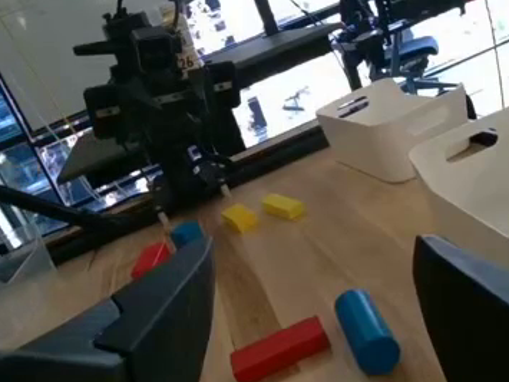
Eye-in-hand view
Q: how far r the fingers from the red bar at (268,355)
[centimeters]
A: 27.0 cm.
Q: how far r the fingers from the blue cylinder at (373,345)
[centimeters]
A: 23.0 cm.
